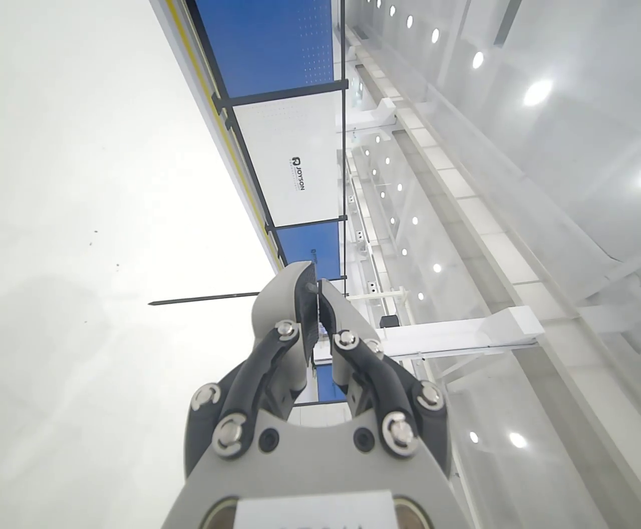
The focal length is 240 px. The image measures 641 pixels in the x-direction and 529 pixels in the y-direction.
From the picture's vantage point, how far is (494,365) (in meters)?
3.69

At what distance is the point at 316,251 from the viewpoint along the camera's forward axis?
116.43 inches

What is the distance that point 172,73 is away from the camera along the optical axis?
27.9cm

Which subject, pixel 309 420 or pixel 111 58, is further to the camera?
pixel 309 420

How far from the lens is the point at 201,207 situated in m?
0.32

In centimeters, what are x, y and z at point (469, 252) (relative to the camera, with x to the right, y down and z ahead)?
(281.0, -49.8, 413.1)

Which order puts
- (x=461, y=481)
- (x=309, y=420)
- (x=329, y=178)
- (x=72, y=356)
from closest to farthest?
(x=72, y=356) → (x=309, y=420) → (x=329, y=178) → (x=461, y=481)

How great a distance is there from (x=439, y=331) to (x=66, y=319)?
4068 millimetres

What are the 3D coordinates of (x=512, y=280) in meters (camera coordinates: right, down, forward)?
(2.785, 0.004, 3.194)

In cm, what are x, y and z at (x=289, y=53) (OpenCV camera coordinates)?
(-21.0, -167.7, 165.2)

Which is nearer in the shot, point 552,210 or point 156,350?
point 156,350

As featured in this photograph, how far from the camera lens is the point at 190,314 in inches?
10.56

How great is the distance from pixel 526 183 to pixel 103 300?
16.006 ft

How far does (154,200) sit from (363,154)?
8.40m

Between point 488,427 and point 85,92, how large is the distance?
5317 millimetres

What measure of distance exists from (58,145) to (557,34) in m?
5.22

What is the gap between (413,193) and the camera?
18.130 feet

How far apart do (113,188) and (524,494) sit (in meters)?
5.24

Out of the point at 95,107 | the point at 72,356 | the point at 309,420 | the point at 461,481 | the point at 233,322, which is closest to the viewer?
the point at 72,356

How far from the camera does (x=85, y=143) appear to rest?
0.538 feet

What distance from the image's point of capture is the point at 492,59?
367.0cm

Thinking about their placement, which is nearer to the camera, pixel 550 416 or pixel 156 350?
pixel 156 350

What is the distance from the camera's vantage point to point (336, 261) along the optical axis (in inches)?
124.32
